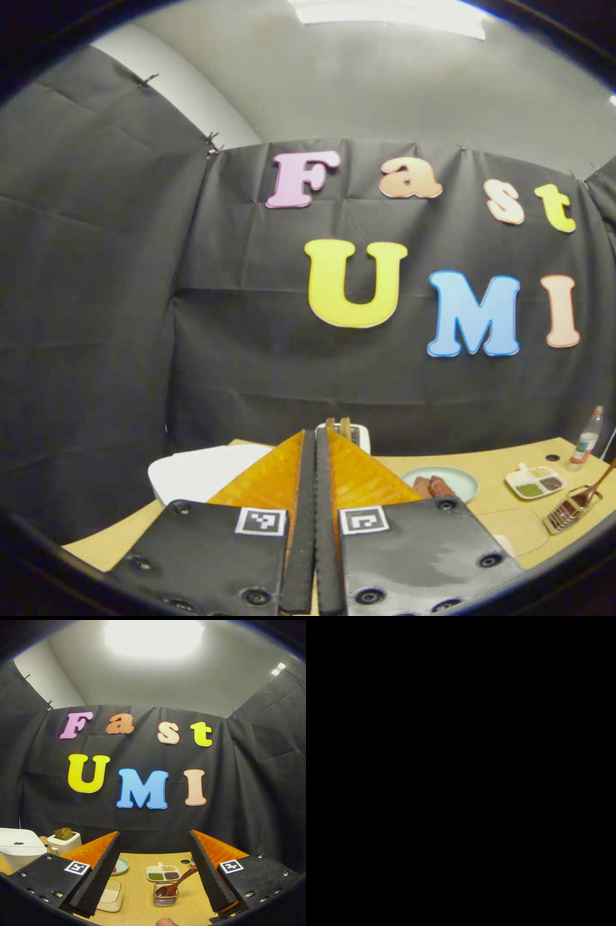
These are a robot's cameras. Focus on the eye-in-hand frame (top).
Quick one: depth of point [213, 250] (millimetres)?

I'd estimate 1024 mm.

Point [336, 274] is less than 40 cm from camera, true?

No

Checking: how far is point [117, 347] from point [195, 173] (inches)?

Approximately 37.3 in.

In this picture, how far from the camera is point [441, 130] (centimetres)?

It's roughly 185.2 cm from the lens.

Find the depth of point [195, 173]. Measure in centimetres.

Its depth is about 108.3 cm.

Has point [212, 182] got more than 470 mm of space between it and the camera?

Yes

